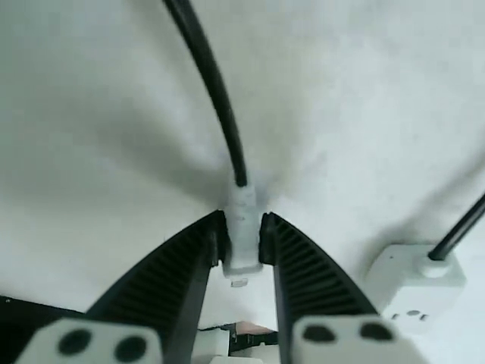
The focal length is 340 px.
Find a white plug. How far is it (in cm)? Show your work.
Position in the image: (410, 287)
Edges: (383, 250), (444, 311)
Size in the image = sqrt((444 - 383)^2 + (311 - 250)^2) = 86 px
Actual size: about 3.4 cm
Depth = focal length * actual size / size in the image = 340 * 3.4 / 86 = 13.4 cm
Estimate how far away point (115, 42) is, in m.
0.08
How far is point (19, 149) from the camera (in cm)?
10.5
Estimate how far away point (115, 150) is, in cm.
10.4
